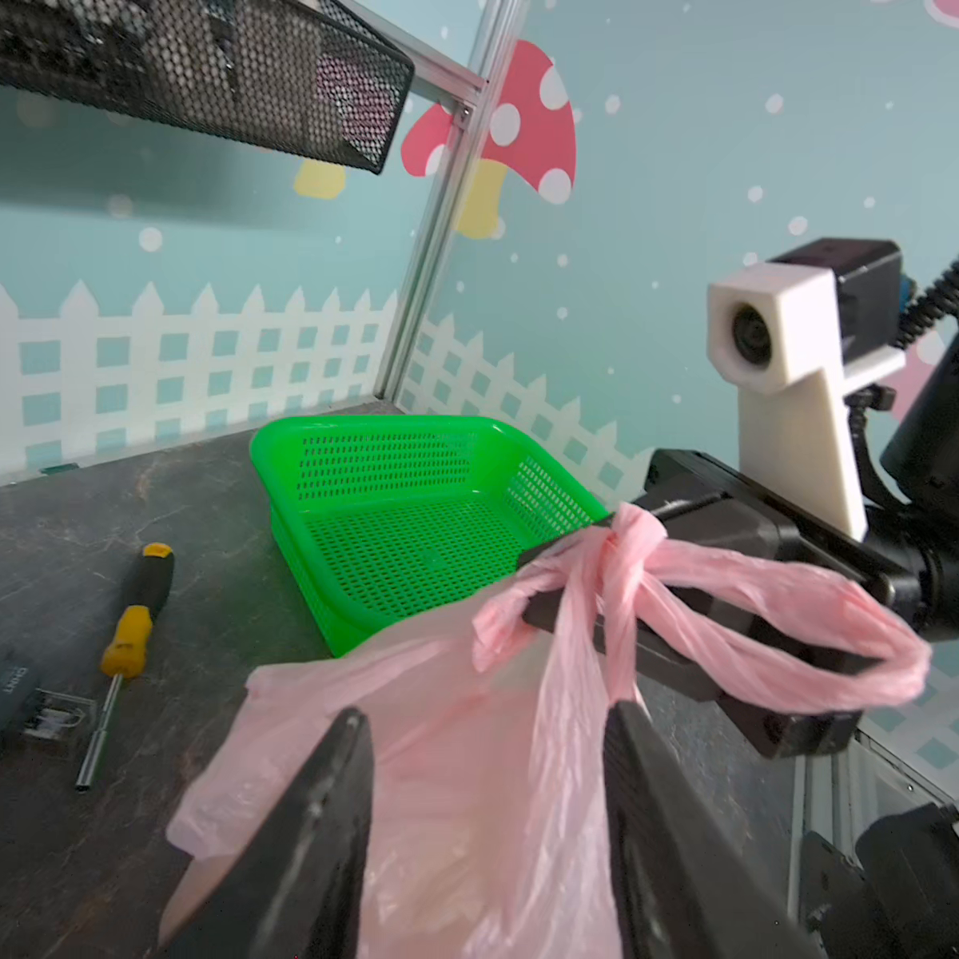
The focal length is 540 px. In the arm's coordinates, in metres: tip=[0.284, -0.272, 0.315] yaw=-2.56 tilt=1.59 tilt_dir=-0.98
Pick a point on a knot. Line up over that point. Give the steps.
Knot: pixel (626, 531)
Going straight down, the gripper lands: below the image
Error right in the image ≈ 0.040 m
Error up in the image ≈ 0.074 m
Image right, in the arm's axes = (cos(yaw), sin(yaw)) = (cos(-2.56), sin(-2.56)) = (-0.836, -0.549)
Image up, in the arm's axes = (-sin(yaw), cos(yaw)) = (0.549, -0.836)
Move = error right × image right + error up × image up = 0.040 × (-0.836, -0.549) + 0.074 × (0.549, -0.836) = (0.007, -0.084) m
New position = tip + move = (0.284, -0.272) + (0.007, -0.084) = (0.291, -0.356) m
Length of the move = √(0.007² + (-0.084)²) = 0.084 m
Lined up already (within 0.02 m)? 0.084 ≥ 0.02, so no
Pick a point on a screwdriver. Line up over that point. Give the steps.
Screwdriver: pixel (137, 614)
Going straight down, the gripper lands: below the image
Error right in the image ≈ -0.181 m
Error up in the image ≈ 0.248 m
Image right, in the arm's axes = (cos(yaw), sin(yaw)) = (cos(-2.56), sin(-2.56)) = (-0.836, -0.549)
Image up, in the arm's axes = (-sin(yaw), cos(yaw)) = (0.549, -0.836)
Move = error right × image right + error up × image up = -0.181 × (-0.836, -0.549) + 0.248 × (0.549, -0.836) = (0.287, -0.108) m
New position = tip + move = (0.284, -0.272) + (0.287, -0.108) = (0.571, -0.380) m
Length of the move = √(0.287² + (-0.108)²) = 0.307 m
Lined up already (within 0.02 m)? 0.307 ≥ 0.02, so no
